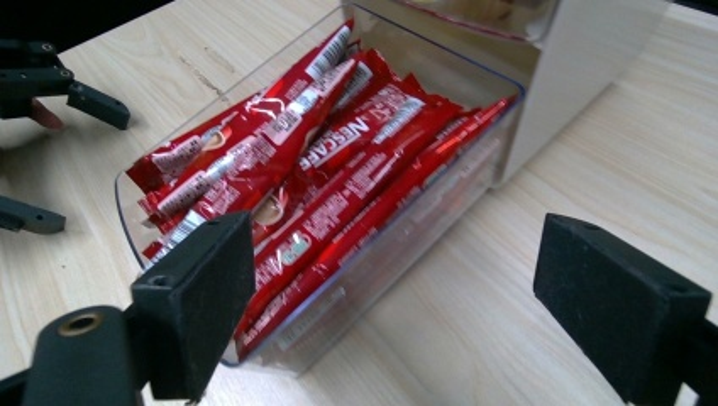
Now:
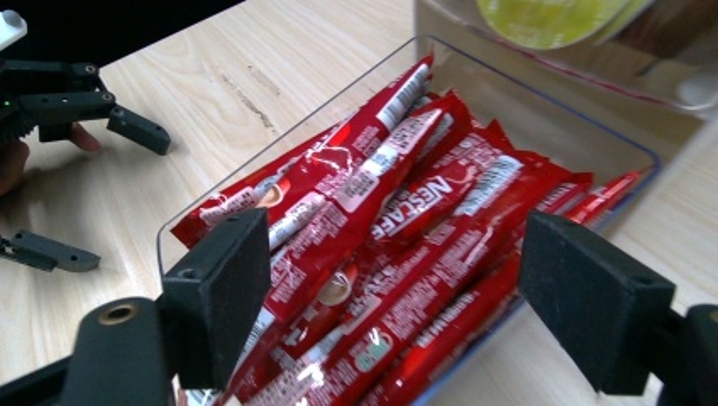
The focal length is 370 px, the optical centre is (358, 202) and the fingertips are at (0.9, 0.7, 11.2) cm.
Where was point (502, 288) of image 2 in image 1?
[398, 193]
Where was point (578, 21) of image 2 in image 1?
out of view
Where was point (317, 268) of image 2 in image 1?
[250, 188]
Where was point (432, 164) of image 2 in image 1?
[354, 109]
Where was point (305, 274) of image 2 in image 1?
[239, 193]
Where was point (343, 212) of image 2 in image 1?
[272, 144]
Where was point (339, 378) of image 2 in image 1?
[267, 270]
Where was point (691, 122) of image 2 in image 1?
[535, 54]
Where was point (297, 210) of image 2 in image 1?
[236, 150]
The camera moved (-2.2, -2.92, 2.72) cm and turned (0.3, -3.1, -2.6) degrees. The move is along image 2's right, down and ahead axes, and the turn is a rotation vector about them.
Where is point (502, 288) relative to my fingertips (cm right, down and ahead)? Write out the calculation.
Match in image 1: (398, 193)
Lens distortion: small
With the camera's turn undone = (398, 193) rotated by (-0.3, 3.1, 2.6) degrees = (419, 197)
Disparity in y = 197 − 288 = -91 px
Pixels from centre = 197 − 202 = -5 px
Depth = (focal length × move down − pixels from centre × move ahead) ÷ disparity = (370 × (-2.92) − (-5) × 2.72) ÷ (-91) = (-1080.4 − (-13.6)) ÷ (-91) = -1066.8 ÷ (-91) = 11.7 cm
Right of the camera = (x − centre x) × depth ÷ focal length = (502 − 358) × 11.7 ÷ 370 = 4.6 cm
Down from the camera = (y − centre y) × depth ÷ focal length = (288 − 202) × 11.7 ÷ 370 = 2.7 cm
From the fingertips = (right, down, depth) − fingertips = (4.6, 2.7, 11.7) − (0.9, 0.7, 11.2) = (3.7, 2.0, 0.5) cm
Is that point where the fingertips would close? no
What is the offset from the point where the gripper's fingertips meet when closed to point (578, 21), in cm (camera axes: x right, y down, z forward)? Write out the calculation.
Match in image 1: out of view, so can't triangulate
Depth by eye ≈ 11.3 cm
Right of the camera = (x − centre x) × depth ÷ focal length = (578 − 358) × 11.3 ÷ 370 = 6.7 cm
Down from the camera = (y − centre y) × depth ÷ focal length = (21 − 202) × 11.3 ÷ 370 = -5.5 cm
From the fingertips = (right, down, depth) − fingertips = (6.7, -5.5, 11.3) − (0.9, 0.7, 11.2) = (5.8, -6.2, 0.1) cm
Is that point where the fingertips would close? no
